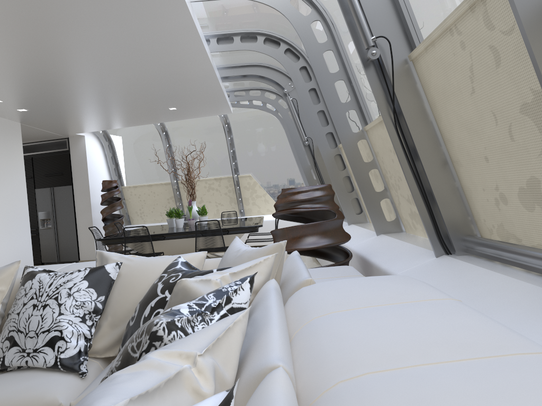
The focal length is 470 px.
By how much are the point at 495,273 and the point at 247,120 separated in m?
8.87

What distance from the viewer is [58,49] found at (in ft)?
16.2

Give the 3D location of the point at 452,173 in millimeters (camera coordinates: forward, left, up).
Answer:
(2752, -1063, 175)

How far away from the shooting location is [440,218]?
9.32 feet

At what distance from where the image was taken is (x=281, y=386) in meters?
0.80

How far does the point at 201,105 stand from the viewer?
843 cm

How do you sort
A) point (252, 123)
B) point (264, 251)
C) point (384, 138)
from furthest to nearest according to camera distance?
point (252, 123)
point (384, 138)
point (264, 251)

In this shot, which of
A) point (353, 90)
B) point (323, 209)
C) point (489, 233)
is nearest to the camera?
point (489, 233)

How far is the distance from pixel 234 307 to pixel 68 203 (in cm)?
1050

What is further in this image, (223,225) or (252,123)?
(252,123)

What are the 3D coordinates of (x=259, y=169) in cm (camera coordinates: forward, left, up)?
(1102, 27, 78)

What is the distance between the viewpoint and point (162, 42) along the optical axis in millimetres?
4990

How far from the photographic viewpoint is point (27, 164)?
36.3ft

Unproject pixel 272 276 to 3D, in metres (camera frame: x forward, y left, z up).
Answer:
(2.07, -0.01, -0.32)

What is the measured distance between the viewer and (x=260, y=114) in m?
10.5

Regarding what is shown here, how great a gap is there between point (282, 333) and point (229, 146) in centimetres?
984

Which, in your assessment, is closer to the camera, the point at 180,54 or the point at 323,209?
the point at 323,209

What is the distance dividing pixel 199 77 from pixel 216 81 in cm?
33

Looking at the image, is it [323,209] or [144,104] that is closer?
[323,209]

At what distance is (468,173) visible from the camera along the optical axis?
2.56m

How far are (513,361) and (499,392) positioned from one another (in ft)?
0.50

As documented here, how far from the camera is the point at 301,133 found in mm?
7302

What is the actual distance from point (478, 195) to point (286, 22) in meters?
3.55
